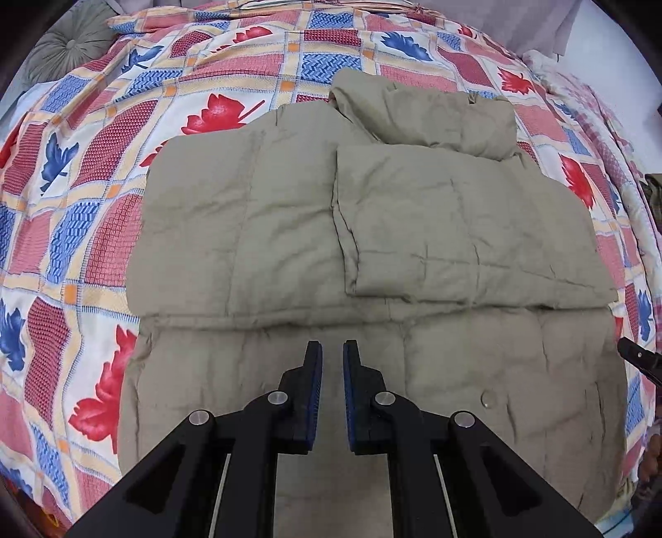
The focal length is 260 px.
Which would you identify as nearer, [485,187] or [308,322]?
[308,322]

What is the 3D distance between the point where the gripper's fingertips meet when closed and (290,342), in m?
0.04

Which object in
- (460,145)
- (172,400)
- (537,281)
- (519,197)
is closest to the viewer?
(172,400)

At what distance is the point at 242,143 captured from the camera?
0.595 ft

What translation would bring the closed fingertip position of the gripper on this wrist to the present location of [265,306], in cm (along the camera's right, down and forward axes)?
(-4.1, -2.1, 2.1)

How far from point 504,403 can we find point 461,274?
4.33 inches

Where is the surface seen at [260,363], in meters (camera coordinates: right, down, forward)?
(-0.045, 0.049, 0.148)

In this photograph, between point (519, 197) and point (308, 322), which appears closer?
point (308, 322)

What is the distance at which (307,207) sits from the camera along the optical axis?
176 mm

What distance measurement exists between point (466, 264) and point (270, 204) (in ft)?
0.48

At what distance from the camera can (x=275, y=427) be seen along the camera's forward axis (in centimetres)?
6.3

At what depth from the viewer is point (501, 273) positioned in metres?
0.17

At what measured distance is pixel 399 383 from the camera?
151 mm

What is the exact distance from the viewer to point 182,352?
0.14 meters

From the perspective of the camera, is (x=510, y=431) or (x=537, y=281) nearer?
(x=510, y=431)

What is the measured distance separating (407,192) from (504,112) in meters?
0.21

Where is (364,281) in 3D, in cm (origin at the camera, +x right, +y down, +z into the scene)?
(1.9, -0.1, 15.9)

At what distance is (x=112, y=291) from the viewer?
16.6cm

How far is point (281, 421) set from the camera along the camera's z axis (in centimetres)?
6.6

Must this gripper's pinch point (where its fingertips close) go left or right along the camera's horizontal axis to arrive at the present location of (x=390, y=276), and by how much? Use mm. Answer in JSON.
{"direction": "right", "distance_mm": 36}

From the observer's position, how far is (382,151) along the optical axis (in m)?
0.19

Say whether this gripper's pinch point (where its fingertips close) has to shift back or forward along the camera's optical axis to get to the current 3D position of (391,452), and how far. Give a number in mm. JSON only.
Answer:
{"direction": "back", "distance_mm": 74}

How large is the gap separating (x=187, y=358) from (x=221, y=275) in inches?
2.36

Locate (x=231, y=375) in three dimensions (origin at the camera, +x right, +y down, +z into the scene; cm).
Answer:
(-6.3, 5.7, 14.3)

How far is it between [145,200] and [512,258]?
30.8 centimetres

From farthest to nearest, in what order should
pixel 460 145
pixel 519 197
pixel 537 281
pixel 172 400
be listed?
pixel 460 145
pixel 519 197
pixel 537 281
pixel 172 400

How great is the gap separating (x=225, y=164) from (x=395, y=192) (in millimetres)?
135
